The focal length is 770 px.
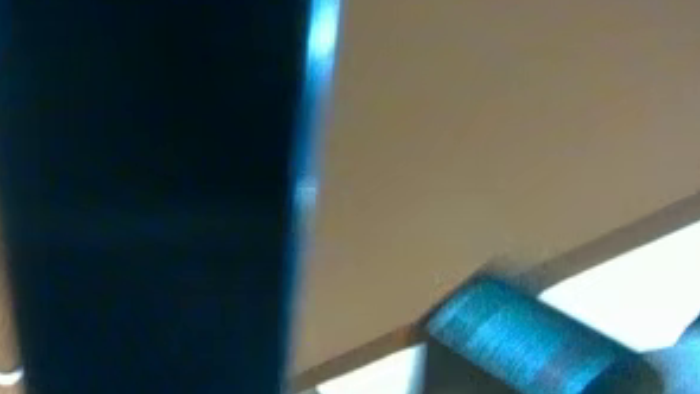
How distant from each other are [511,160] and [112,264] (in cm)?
91.6

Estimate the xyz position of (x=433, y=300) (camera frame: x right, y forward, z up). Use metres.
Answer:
(0.100, 0.991, -0.130)

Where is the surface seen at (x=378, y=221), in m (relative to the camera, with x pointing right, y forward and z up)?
(0.031, 0.956, -0.031)

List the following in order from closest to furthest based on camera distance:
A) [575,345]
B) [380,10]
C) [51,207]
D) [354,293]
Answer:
[51,207], [575,345], [380,10], [354,293]

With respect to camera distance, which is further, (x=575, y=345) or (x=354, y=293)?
(x=354, y=293)

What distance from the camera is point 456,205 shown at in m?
0.954

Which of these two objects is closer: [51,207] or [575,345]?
[51,207]

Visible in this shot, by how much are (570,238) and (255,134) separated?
0.968 m

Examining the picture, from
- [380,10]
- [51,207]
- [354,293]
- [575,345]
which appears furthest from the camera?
[354,293]

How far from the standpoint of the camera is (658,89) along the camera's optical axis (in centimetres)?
92.3

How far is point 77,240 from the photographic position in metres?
0.044

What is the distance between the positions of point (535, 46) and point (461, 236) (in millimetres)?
227

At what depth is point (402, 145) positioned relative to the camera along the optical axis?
926mm

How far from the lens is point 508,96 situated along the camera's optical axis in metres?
0.916

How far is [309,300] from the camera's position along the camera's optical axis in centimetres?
98.5

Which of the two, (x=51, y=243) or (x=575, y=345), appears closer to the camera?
(x=51, y=243)

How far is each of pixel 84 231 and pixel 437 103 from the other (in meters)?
0.883

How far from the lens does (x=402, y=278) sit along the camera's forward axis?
981mm

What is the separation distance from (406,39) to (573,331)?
76.0cm

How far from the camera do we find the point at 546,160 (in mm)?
941

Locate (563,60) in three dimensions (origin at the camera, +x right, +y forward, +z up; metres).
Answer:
(0.224, 0.907, 0.144)

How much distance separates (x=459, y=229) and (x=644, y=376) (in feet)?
2.688

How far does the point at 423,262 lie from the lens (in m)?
0.975
